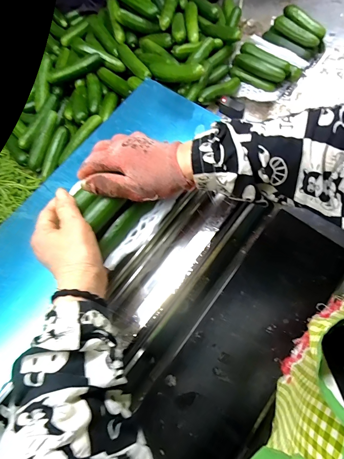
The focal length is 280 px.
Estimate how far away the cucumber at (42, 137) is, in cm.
60.1
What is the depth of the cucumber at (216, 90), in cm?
59.7
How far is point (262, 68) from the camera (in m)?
0.601
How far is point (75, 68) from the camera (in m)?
0.607
